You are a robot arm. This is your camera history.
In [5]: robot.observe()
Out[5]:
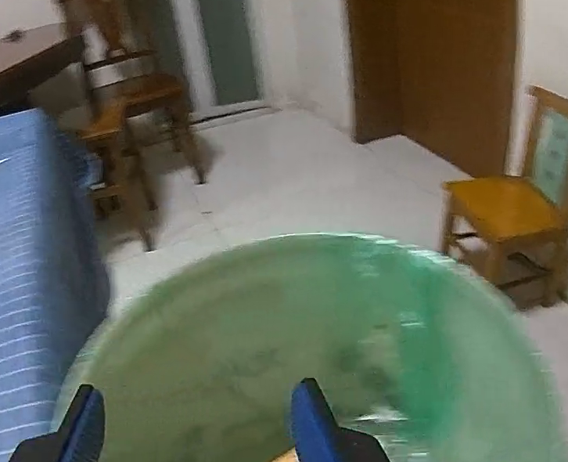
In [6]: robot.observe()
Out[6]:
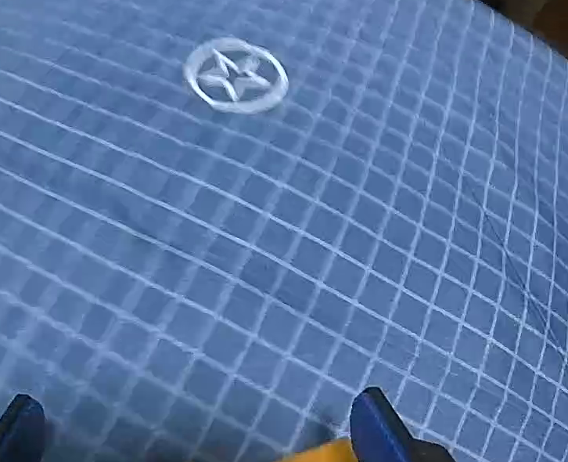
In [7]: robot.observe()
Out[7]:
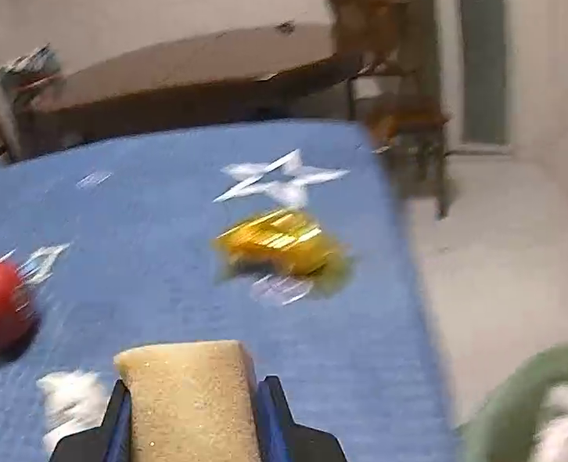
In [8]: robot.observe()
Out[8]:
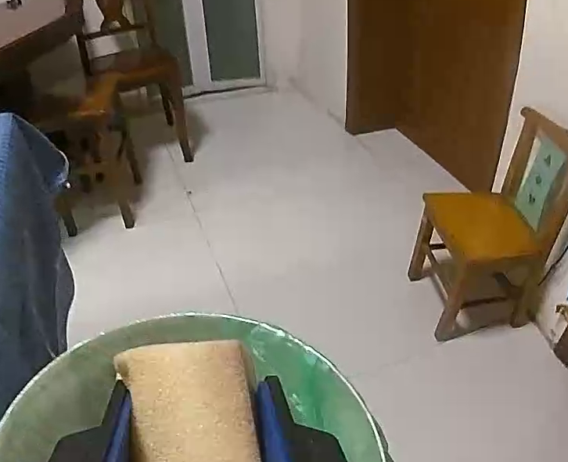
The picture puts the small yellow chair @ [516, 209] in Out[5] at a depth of 108.0 cm.
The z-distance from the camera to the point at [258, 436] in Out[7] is 9.6 cm.
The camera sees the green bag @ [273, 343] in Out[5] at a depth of 31.7 cm.
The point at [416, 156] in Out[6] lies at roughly 17.4 cm from the camera.
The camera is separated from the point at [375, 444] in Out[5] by 9.1 cm.
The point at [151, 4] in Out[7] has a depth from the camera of 206.4 cm.
